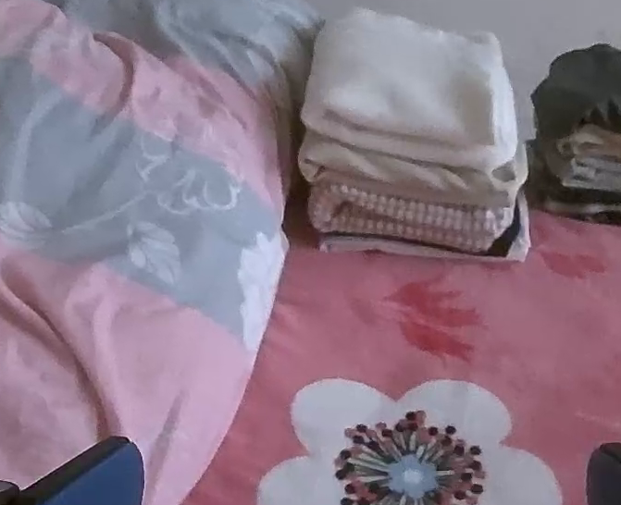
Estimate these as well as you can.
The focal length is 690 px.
Q: Which one is less deep in the scene, the spot at pixel (574, 4) or the spot at pixel (401, 248)? Format: JSON
A: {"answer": "spot at pixel (401, 248)"}
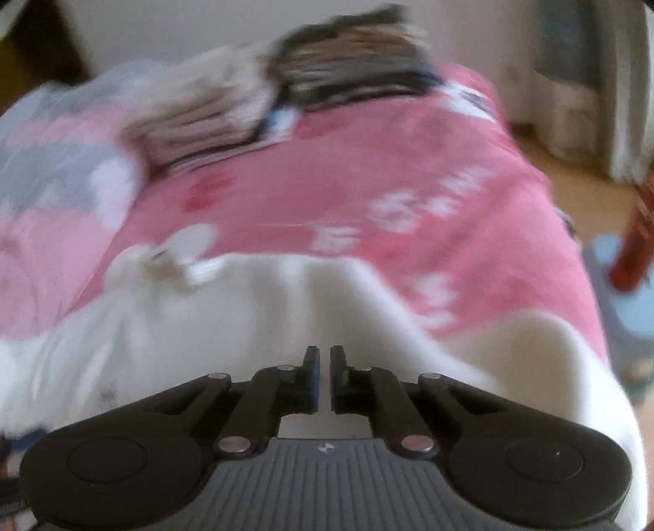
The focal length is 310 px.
Q: Which one is less deep in the scene, the spot at pixel (251, 31) or the spot at pixel (450, 385)? Format: JSON
A: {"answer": "spot at pixel (450, 385)"}
